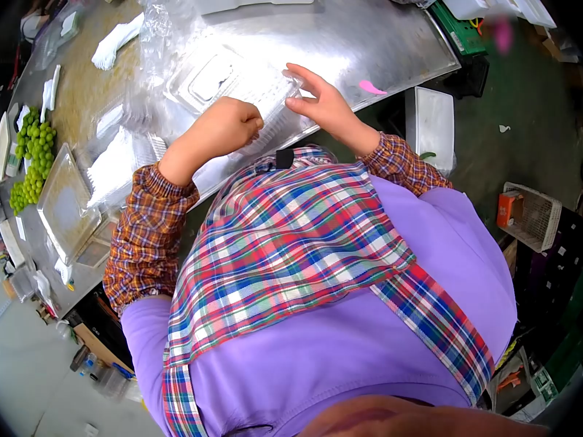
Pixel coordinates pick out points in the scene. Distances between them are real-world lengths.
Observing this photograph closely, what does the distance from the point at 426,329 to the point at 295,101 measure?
313 millimetres

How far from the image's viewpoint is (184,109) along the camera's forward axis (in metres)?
0.405

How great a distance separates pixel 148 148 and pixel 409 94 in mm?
1100

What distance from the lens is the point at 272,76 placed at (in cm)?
33.3

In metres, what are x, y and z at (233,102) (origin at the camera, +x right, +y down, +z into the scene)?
(-0.070, -0.144, 0.243)

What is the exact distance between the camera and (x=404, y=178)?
0.308 metres

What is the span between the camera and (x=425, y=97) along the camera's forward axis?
81.0 cm

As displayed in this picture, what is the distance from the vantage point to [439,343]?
0.113m

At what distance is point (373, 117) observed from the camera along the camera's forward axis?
108.2 centimetres

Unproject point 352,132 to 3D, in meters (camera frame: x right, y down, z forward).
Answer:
(0.089, -0.124, 0.298)

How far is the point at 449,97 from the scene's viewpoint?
0.774 metres

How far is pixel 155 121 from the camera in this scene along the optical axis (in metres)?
0.417

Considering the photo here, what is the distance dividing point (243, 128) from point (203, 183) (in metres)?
0.259

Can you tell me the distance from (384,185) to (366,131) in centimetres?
12.4

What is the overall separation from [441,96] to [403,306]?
113.0 cm

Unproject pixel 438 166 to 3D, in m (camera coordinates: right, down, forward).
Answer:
(0.716, -0.252, 0.888)

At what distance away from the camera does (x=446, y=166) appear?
2.917 ft
